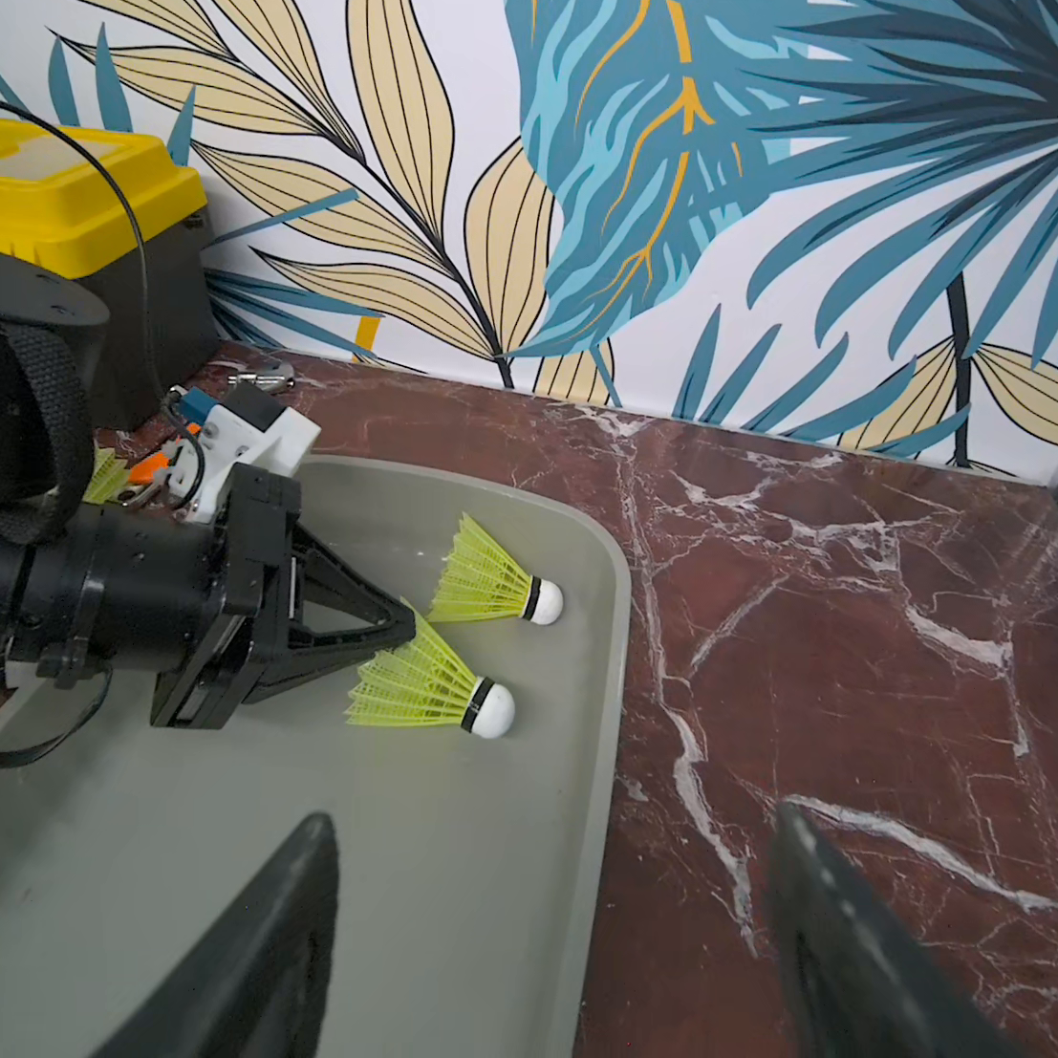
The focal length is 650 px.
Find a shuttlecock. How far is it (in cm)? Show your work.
Position in the image: (434, 687)
Opposite edges: (429, 727), (439, 634)
Apparent size = sqrt((439 - 429)**2 + (727 - 634)**2) = 94 px
True size ~ 4.6 cm
Depth = focal length * true size / apparent size = 650 * 4.6 / 94 = 31.8 cm
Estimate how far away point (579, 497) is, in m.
0.51
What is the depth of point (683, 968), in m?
0.28
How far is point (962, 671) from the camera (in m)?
0.41
